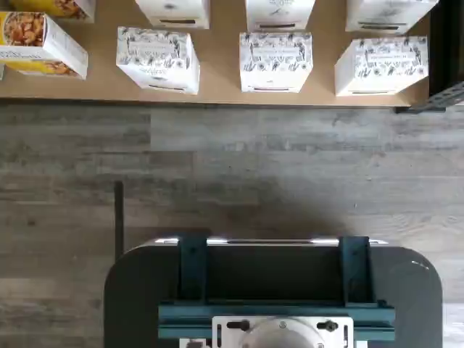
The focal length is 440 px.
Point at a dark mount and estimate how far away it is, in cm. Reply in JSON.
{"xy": [272, 291], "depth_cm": 62.2}
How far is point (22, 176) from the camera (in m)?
1.01
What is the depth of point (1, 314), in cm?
100.5
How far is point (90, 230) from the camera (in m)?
1.00
